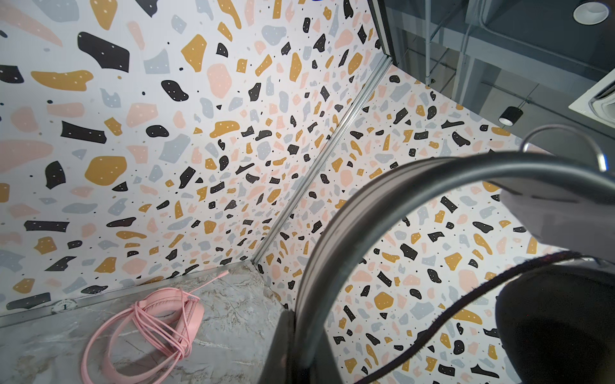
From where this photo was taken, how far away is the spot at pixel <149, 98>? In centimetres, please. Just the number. 37.9
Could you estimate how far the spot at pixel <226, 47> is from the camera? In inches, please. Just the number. 16.3
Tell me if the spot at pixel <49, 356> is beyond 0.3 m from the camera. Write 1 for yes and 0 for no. 1
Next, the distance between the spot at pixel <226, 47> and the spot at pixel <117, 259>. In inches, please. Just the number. 20.8
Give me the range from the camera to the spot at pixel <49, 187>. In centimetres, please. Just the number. 35.8
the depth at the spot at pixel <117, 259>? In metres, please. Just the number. 0.532
